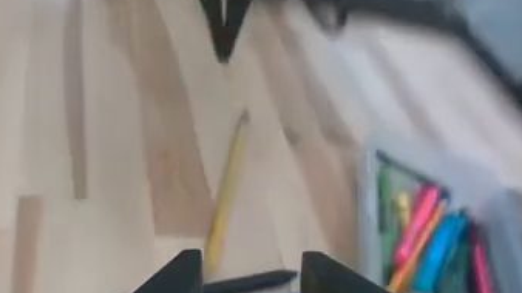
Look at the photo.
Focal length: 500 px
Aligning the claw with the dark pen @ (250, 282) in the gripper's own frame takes 1 in right and 5 in down.
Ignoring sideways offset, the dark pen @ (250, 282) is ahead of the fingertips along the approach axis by 7 in.
